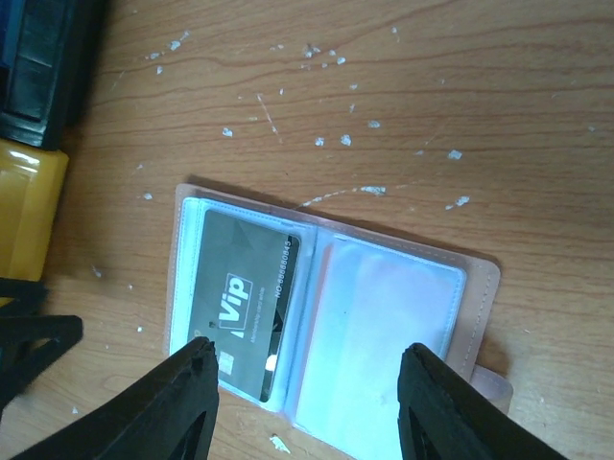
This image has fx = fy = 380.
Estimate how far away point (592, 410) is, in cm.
13.1
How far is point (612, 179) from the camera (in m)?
0.122
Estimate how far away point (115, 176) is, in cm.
23.1
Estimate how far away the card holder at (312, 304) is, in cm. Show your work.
Real size ≈ 9.7 cm
Edges: (289, 419), (341, 223)
Apparent size = √((341 - 289)² + (419 - 223)²) = 203 px
Depth = focal length · real size / apparent size = 380 · 9.7 / 203 = 18.2 cm
